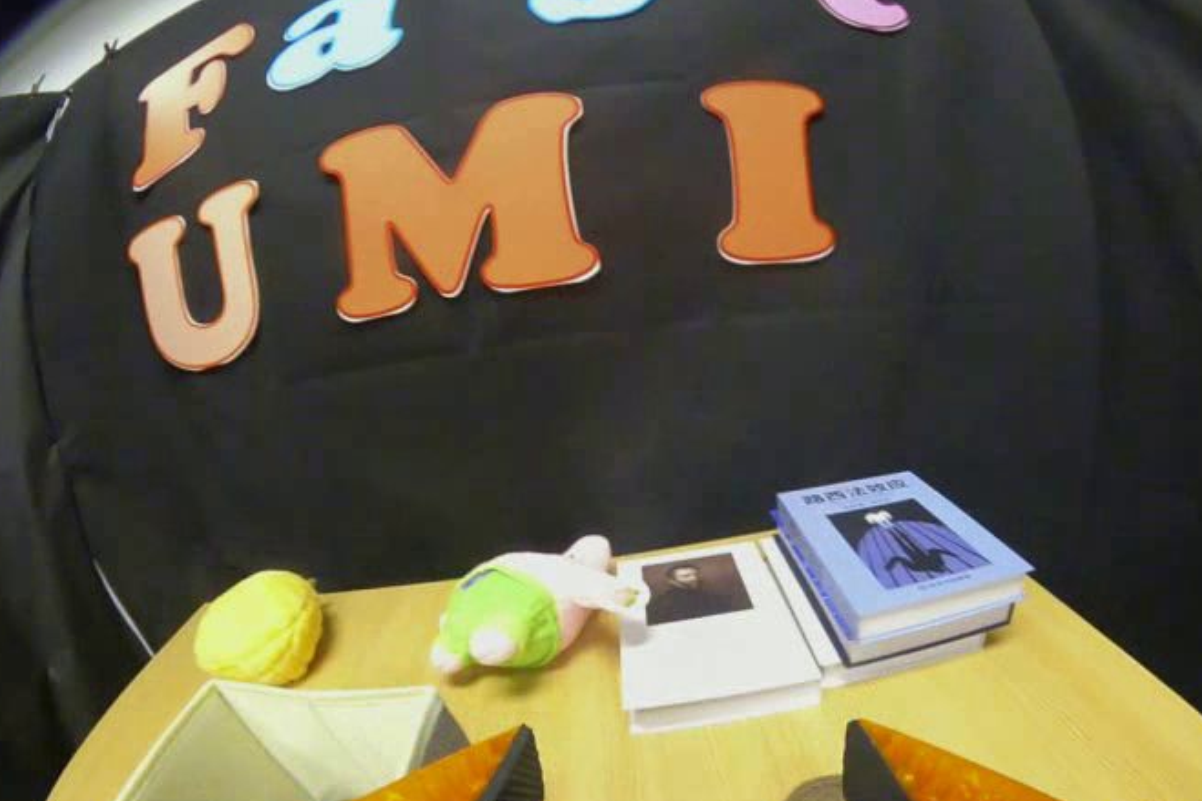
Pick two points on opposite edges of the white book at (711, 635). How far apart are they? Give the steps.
Physical size ~ 15.3 cm
Opposite edges: (620, 649), (793, 623)
Size in the image = sqrt((793 - 620)**2 + (649 - 623)**2) = 175 px
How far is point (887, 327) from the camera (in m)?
0.775
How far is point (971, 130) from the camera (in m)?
0.663
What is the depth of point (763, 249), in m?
0.716
